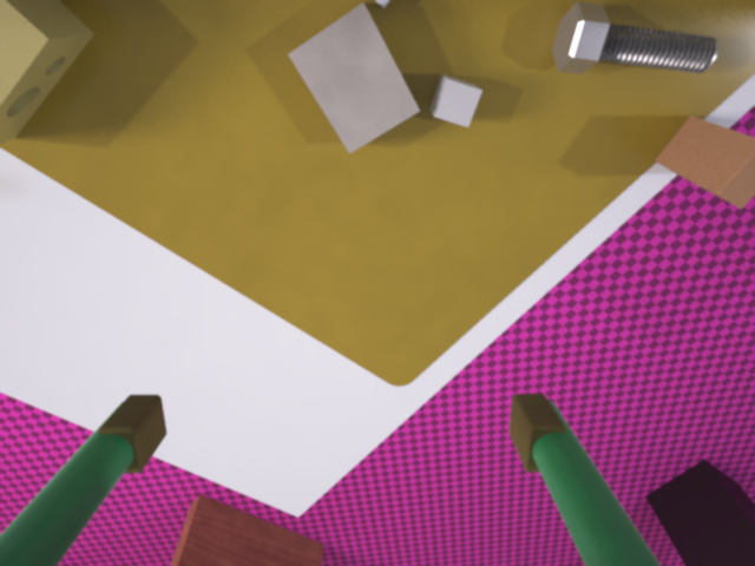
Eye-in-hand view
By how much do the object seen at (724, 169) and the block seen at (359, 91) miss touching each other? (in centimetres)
17.0
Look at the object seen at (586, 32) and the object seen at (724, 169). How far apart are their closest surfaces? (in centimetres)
3.1
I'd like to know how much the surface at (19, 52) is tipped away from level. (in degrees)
0
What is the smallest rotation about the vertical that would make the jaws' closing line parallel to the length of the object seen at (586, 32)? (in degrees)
6
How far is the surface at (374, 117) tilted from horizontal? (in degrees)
0
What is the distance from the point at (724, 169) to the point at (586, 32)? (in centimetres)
11.1
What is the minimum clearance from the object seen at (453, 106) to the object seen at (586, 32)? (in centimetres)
4.5
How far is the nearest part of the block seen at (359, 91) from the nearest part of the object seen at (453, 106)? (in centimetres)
1.0
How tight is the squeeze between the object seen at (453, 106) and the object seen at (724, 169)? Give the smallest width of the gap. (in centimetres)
13.8
